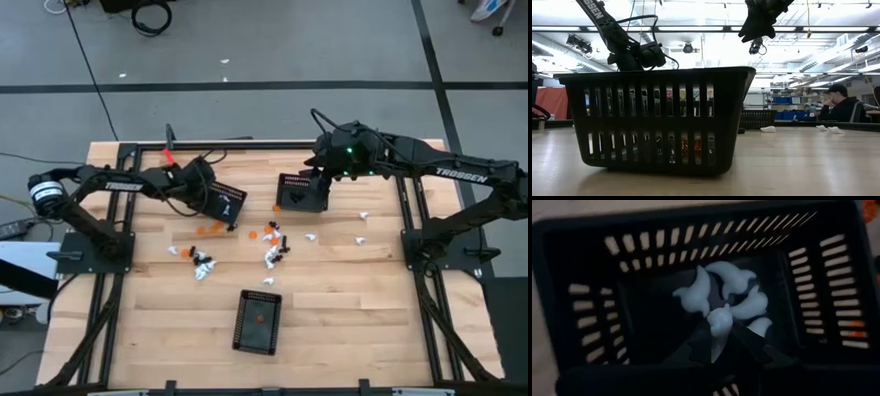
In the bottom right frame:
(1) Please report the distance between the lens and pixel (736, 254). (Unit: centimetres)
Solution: Roughly 12.0 centimetres
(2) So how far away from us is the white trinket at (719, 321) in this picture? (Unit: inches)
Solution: Roughly 4.1 inches
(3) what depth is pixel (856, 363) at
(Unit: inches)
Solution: Roughly 4.4 inches
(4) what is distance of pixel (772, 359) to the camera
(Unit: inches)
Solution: Roughly 2.4 inches
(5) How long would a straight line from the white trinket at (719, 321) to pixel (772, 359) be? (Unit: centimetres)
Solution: Roughly 4.6 centimetres
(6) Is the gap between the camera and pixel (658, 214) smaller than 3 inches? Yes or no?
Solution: Yes
